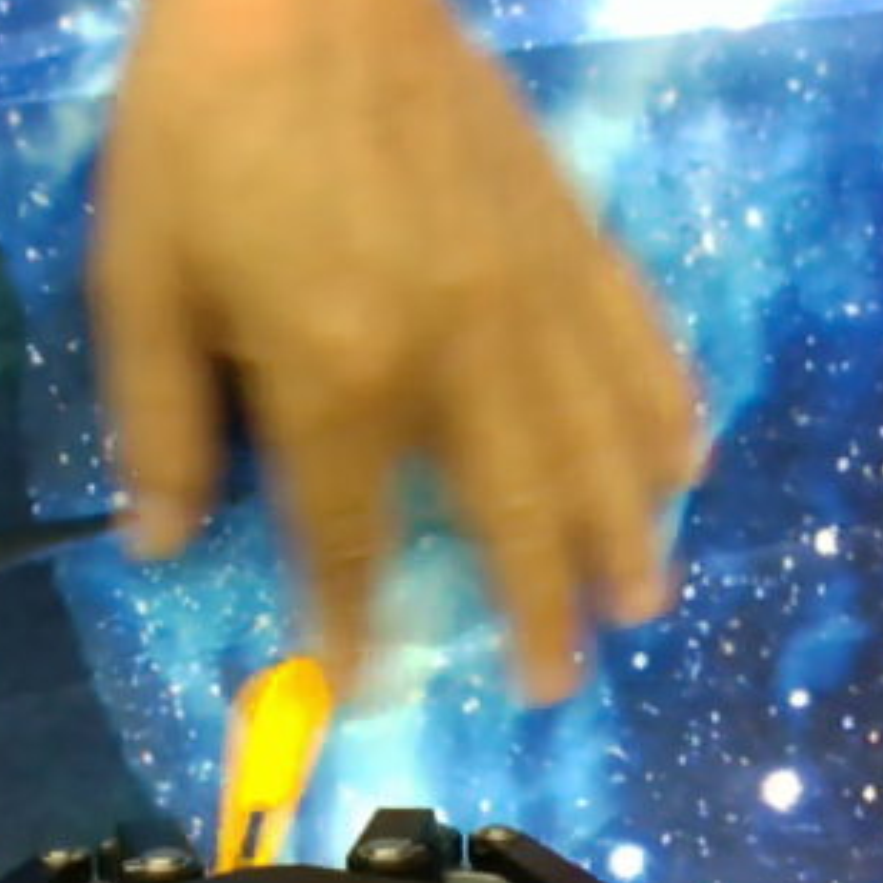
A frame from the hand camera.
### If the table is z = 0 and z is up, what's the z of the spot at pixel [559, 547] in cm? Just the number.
4.8

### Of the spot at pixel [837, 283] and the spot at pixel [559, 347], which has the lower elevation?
spot at pixel [837, 283]

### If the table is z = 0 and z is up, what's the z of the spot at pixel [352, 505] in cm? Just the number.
4.9

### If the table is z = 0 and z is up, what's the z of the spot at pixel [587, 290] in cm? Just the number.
5.0

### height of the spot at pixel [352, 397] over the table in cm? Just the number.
6.1

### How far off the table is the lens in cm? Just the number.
28.8

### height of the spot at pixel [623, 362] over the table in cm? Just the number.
4.6

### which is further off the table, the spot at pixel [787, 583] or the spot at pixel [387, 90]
spot at pixel [387, 90]

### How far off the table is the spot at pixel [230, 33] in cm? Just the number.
6.5

